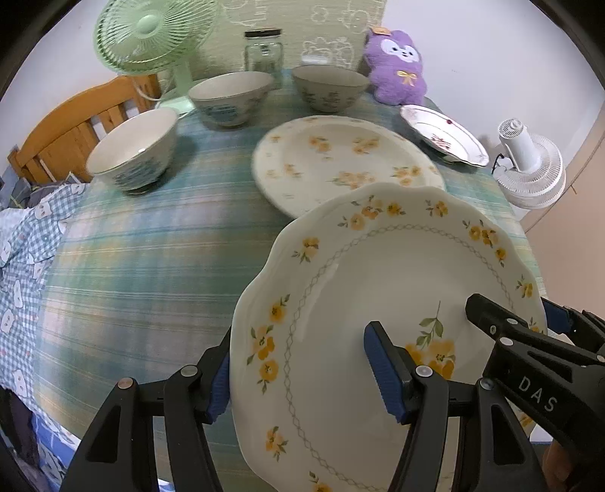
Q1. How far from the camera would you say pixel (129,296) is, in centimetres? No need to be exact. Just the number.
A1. 17

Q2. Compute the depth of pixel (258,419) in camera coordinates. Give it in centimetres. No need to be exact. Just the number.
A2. 8

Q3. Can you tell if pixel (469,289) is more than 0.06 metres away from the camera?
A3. Yep

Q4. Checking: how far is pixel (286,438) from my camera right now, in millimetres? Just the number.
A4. 86

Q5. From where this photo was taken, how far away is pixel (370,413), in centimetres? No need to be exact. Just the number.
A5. 10

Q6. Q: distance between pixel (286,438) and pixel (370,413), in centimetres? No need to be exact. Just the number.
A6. 5

